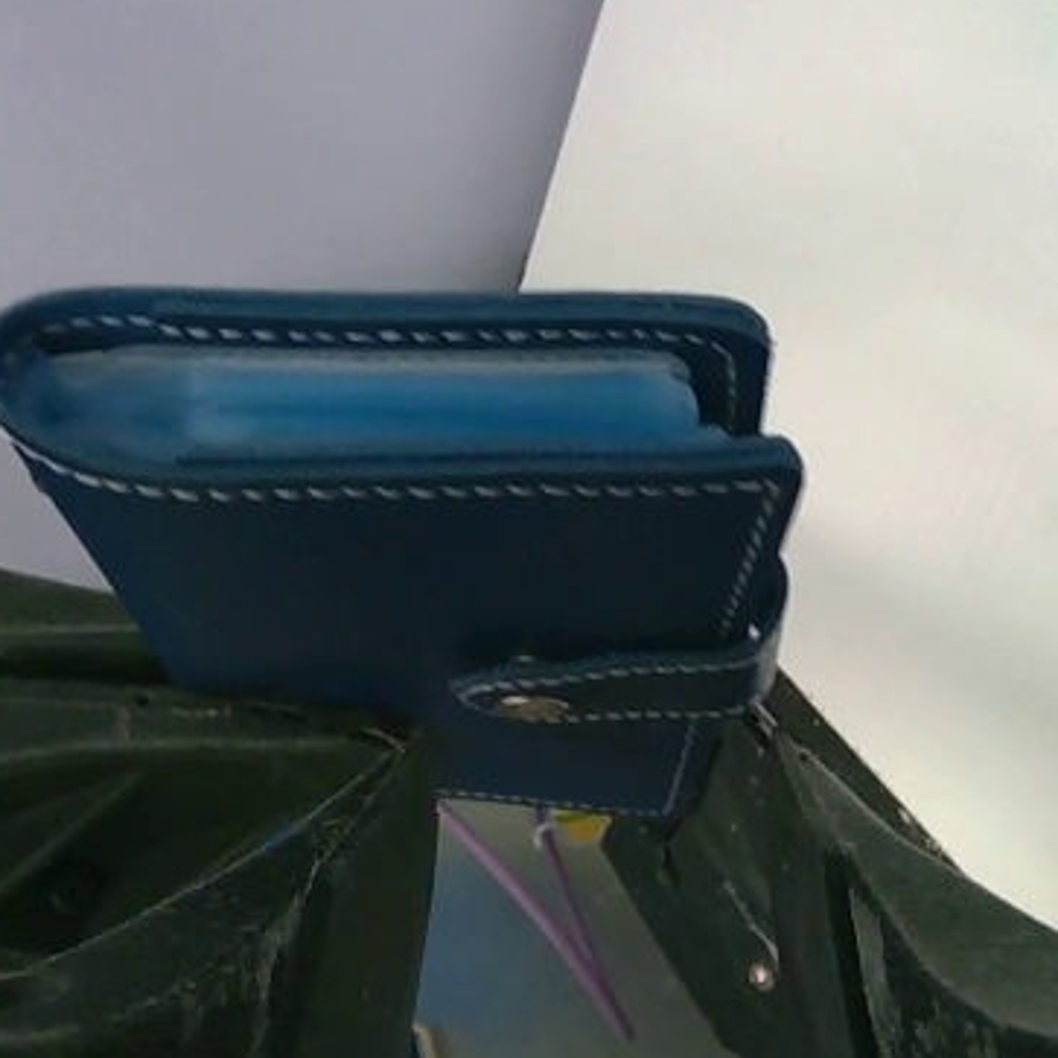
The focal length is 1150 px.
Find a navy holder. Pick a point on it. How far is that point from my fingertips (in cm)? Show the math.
Where the fingertips would meet: pixel (599, 767), depth ≈ 14.9 cm
Navy holder: pixel (543, 581), depth ≈ 12.1 cm
Forward = object depth - fingertip depth = 12.1 - 14.9 = -2.8 cm
Right of the fingertips ≈ -0.5 cm
Down from the fingertips ≈ -2.3 cm
Total distance = √(forward² + right² + down²) = √((-2.8)² + (-0.5)² + (-2.3)²) = 3.7 cm
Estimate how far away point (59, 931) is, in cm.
18.5
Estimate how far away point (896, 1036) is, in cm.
7.6
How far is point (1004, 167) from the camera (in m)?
0.396
